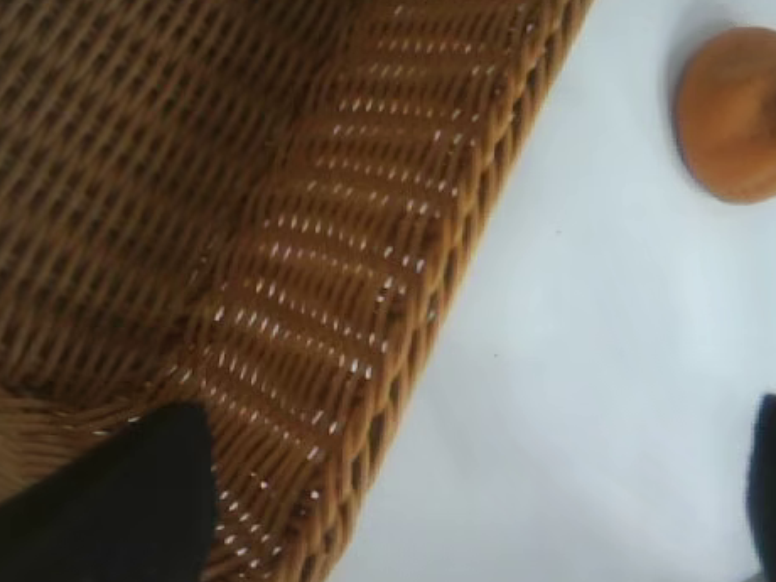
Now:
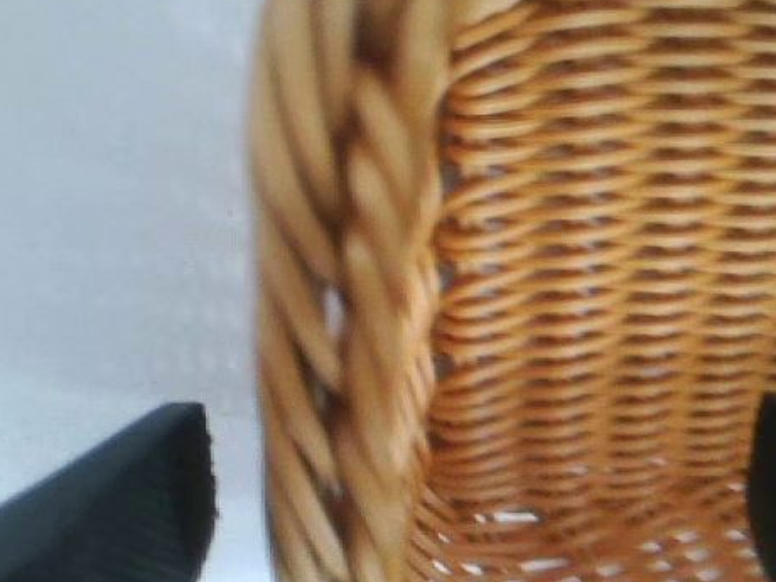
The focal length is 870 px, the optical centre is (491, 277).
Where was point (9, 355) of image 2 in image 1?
out of view
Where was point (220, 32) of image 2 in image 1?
out of view
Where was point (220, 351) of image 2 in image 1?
out of view
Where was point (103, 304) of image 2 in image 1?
out of view
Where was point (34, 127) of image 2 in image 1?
out of view
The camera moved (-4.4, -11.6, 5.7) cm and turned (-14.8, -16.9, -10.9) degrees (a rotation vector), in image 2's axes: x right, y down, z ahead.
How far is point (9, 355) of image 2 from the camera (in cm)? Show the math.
Same point in image 1: out of view, so can't triangulate
Depth ≈ 17.9 cm
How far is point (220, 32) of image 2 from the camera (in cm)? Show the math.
Same point in image 1: out of view, so can't triangulate
Depth ≈ 16.6 cm
